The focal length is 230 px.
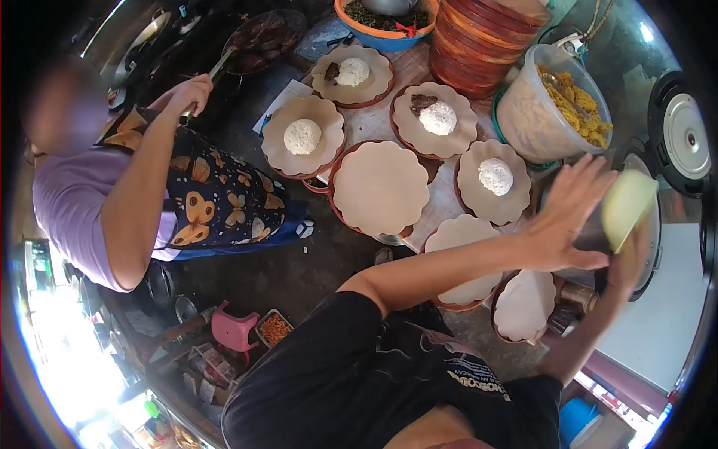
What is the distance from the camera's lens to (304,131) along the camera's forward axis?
54.8 cm

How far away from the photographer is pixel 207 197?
1.551 ft

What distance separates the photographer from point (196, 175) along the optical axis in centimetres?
42.6

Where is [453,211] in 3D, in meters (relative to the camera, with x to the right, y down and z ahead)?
(0.237, -0.047, 0.589)

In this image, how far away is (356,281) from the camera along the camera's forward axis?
299 millimetres

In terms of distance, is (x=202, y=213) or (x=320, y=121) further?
(x=320, y=121)

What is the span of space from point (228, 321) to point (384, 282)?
1.498 m

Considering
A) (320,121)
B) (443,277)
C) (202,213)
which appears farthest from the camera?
(320,121)

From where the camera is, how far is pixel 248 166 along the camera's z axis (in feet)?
2.424

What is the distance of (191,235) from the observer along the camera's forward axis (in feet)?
1.497

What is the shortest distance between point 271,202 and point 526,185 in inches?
34.53

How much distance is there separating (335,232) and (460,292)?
35.98 inches

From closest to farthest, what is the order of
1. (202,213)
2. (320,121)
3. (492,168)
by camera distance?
(202,213)
(492,168)
(320,121)

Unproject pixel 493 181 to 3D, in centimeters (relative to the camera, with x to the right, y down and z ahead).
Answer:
(34.2, -12.7, 54.0)

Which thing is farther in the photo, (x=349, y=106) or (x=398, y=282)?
(x=349, y=106)

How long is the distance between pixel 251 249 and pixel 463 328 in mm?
1335

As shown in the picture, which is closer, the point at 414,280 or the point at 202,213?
the point at 414,280

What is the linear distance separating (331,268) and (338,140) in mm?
967

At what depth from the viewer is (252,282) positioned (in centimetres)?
143.6

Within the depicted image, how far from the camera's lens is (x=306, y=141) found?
0.554 meters

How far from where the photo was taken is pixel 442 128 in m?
0.546

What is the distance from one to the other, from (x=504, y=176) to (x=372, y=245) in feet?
3.023

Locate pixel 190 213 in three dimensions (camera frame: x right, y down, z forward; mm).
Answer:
(-420, -38, 432)
